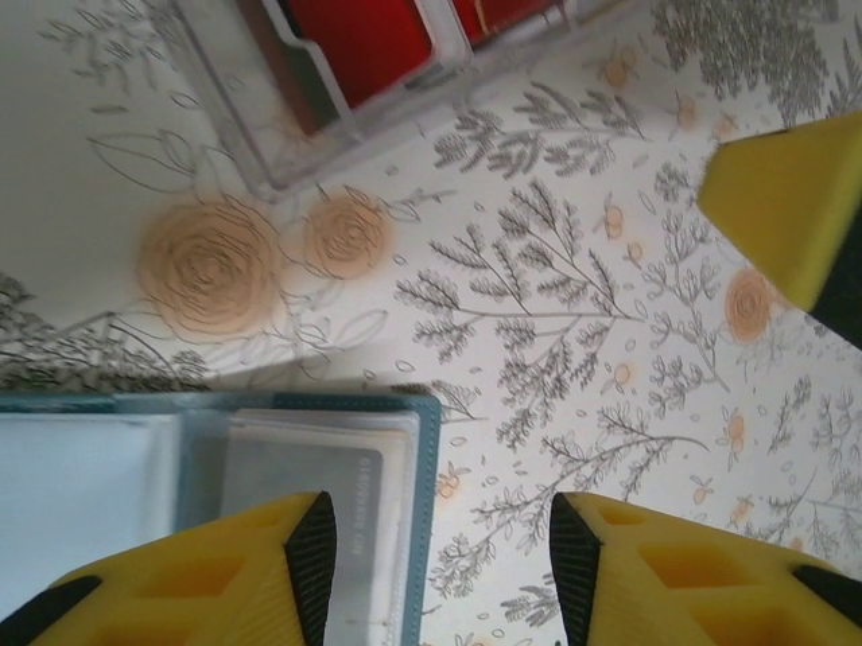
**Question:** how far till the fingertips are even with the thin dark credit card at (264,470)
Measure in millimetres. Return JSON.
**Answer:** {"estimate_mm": 46}

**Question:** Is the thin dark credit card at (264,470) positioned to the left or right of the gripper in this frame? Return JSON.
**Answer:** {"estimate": "left"}

